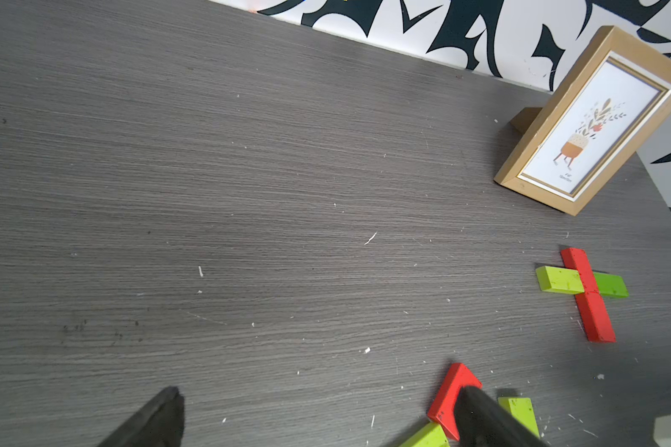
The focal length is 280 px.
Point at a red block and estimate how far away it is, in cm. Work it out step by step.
Location: (444, 399)
Endpoints: (442, 427), (468, 368)
Apparent size = √((468 − 442)² + (427 − 368)²) = 64 px
Physical size ≈ 6.0 cm
Depth = focal length × physical size ÷ apparent size = 280 × 6.0 ÷ 64 = 26.2 cm
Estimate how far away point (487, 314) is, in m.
0.339
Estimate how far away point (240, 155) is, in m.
0.328
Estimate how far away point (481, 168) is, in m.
0.439
